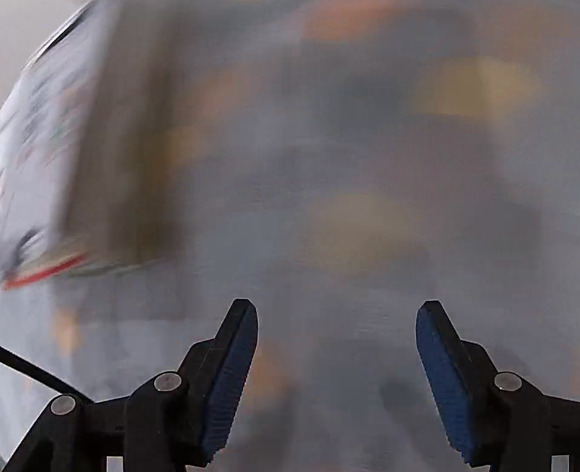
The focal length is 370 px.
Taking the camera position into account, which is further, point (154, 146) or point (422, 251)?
point (154, 146)

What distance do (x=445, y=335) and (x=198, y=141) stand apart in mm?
198

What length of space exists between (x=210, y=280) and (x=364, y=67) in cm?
14.6

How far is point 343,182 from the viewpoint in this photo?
178 millimetres

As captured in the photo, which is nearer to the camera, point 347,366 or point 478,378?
point 478,378

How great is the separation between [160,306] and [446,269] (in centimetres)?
17.3

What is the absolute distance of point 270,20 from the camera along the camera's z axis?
0.748ft

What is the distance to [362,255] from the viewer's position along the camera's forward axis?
6.59 inches

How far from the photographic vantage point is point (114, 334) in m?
0.248

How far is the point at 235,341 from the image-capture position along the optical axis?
0.325ft

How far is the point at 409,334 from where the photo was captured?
5.93 inches

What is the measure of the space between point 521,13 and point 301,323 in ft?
0.654

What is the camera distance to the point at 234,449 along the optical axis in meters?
0.184

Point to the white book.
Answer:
(40, 161)

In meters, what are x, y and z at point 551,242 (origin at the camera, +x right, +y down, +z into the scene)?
(0.107, 0.004, 0.126)

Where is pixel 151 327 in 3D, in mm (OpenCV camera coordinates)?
(-92, 60, 229)

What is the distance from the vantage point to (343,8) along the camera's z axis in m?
0.199

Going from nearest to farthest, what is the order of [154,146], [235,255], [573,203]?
[573,203] → [235,255] → [154,146]
